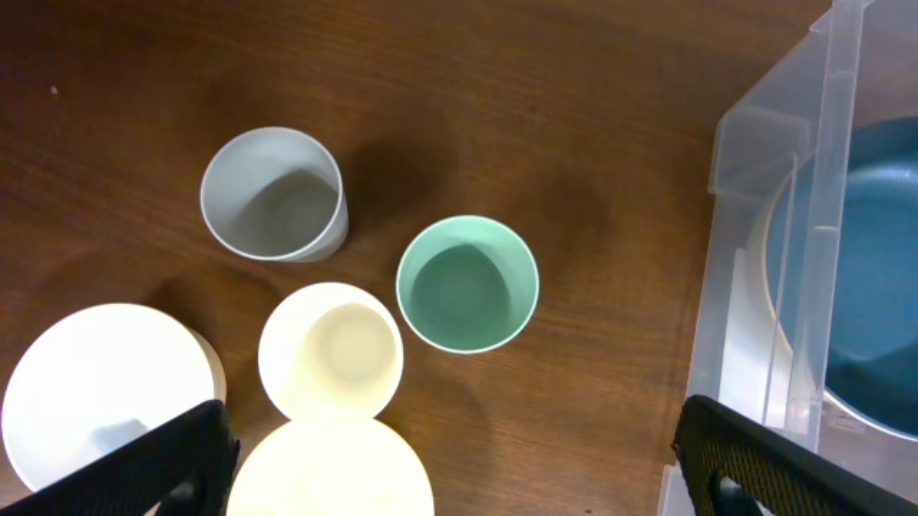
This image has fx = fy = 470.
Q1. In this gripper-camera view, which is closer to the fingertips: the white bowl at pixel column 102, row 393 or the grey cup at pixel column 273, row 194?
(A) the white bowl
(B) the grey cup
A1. B

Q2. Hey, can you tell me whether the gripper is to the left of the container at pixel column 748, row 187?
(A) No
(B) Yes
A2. B

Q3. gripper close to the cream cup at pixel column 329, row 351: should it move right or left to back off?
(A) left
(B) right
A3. B

